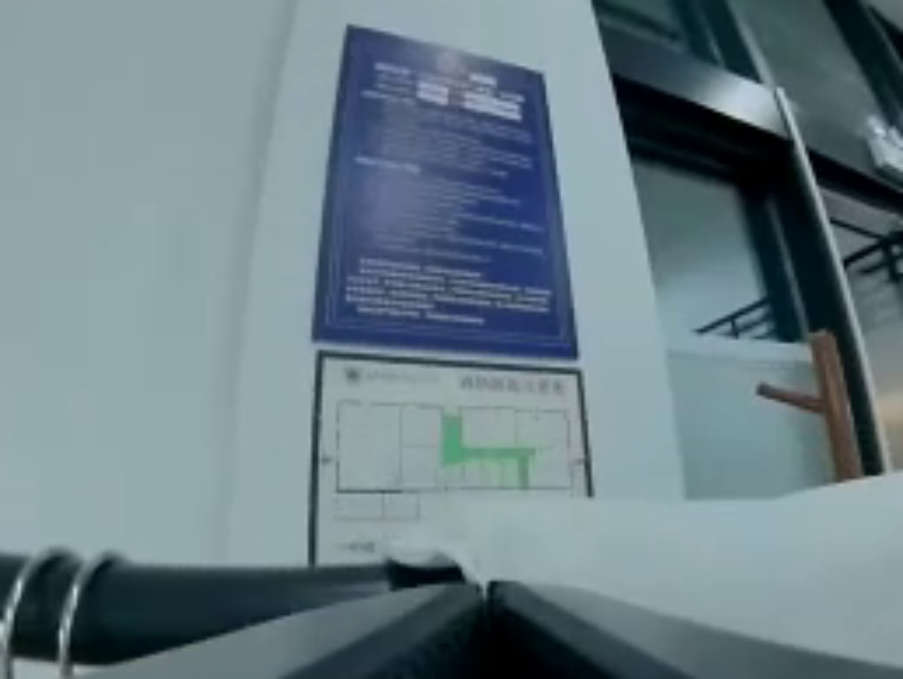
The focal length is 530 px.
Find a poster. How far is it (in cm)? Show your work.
Position in the image: (442, 222)
Opposite edges: (327, 184), (558, 202)
Size in the image = √((558 - 327)² + (202 - 184)²) = 232 px
Actual size ≈ 28.9 cm
Depth = focal length × actual size / size in the image = 530 × 28.9 / 232 = 66.0 cm
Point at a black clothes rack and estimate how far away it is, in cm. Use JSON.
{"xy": [131, 614], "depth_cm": 9.5}
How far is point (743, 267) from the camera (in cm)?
146.9
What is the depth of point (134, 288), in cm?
46.5
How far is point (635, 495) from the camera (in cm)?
58.1
